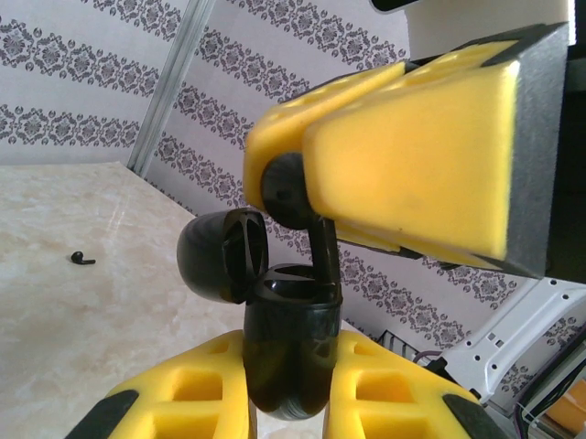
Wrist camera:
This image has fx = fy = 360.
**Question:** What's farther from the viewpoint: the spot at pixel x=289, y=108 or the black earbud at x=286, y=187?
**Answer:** spot at pixel x=289, y=108

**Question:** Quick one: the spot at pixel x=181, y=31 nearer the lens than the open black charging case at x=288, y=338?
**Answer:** no

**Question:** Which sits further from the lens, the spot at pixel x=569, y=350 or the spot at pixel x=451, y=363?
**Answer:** spot at pixel x=569, y=350

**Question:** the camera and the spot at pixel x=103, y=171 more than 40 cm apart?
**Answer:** yes

